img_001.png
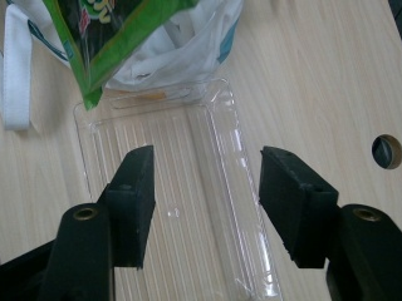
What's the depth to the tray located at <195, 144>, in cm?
In camera coordinates, the tray located at <195, 144> has a depth of 34.3 cm.

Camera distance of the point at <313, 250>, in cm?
The point at <313, 250> sits 7.8 cm from the camera.

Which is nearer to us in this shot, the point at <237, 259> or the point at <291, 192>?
Of the point at <237, 259> and the point at <291, 192>, the shallower in depth is the point at <291, 192>.

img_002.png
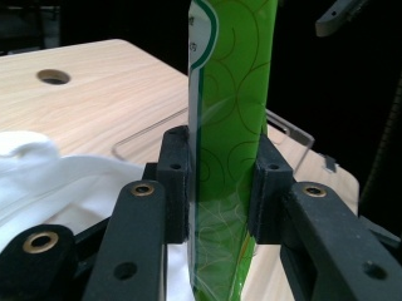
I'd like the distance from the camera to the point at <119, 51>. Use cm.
By my estimate, the point at <119, 51> is 58.4 cm from the camera.

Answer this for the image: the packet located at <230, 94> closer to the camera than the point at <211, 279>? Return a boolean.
true

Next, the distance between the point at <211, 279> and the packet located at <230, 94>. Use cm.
The point at <211, 279> and the packet located at <230, 94> are 7.0 cm apart.

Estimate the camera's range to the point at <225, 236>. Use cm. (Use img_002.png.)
The scene depth at the point at <225, 236> is 9.5 cm.

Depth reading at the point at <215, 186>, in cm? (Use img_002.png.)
The scene depth at the point at <215, 186> is 8.9 cm.

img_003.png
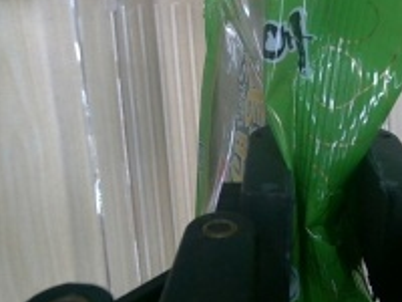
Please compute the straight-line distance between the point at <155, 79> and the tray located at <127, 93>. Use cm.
The segment joining the point at <155, 79> and the tray located at <127, 93> has a length of 2.0 cm.

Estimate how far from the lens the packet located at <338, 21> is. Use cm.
The scene depth at the packet located at <338, 21> is 7.1 cm.

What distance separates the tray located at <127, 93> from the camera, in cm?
The distance between the camera and the tray located at <127, 93> comes out to 29.8 cm.

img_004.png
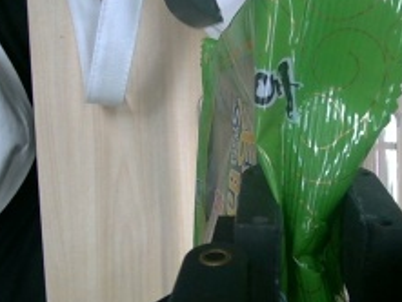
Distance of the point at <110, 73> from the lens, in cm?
Looking through the camera, the point at <110, 73> is about 27.2 cm away.

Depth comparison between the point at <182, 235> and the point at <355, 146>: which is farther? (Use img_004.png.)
From the camera's viewpoint, the farther of the point at <182, 235> and the point at <355, 146> is the point at <182, 235>.

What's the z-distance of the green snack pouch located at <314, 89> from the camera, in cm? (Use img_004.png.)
The green snack pouch located at <314, 89> is at a depth of 7.5 cm.

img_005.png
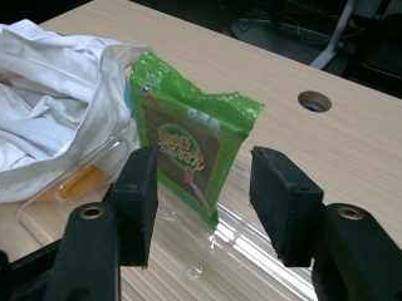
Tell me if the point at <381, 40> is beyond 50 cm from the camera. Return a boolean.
true

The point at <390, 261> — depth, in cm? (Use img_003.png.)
The depth of the point at <390, 261> is 7.2 cm.

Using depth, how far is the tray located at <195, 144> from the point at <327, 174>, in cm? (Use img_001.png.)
distance from the tray located at <195, 144> to the point at <327, 174> is roughly 18.2 cm

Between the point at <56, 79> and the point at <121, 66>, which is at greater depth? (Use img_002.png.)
Between the point at <56, 79> and the point at <121, 66>, the one lying at greater depth is the point at <121, 66>.

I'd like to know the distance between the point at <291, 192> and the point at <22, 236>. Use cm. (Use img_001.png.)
The distance of the point at <291, 192> from the point at <22, 236> is about 32.1 cm.

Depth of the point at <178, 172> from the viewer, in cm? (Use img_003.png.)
In camera coordinates, the point at <178, 172> has a depth of 30.6 cm.

